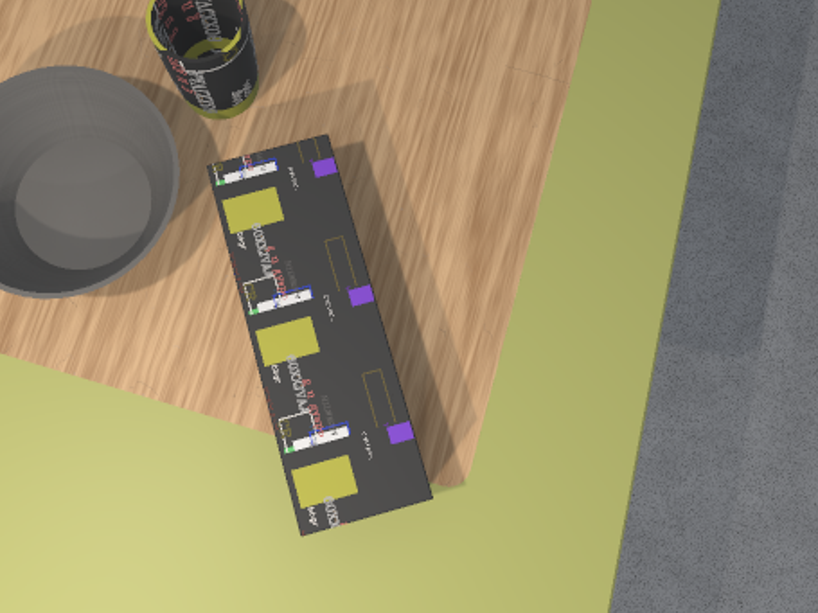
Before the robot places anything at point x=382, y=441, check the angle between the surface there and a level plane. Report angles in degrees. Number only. 0
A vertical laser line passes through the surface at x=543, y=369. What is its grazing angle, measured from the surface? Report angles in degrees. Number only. 90
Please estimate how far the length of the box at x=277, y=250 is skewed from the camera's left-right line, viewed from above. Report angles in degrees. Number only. 74
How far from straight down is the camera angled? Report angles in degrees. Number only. 11
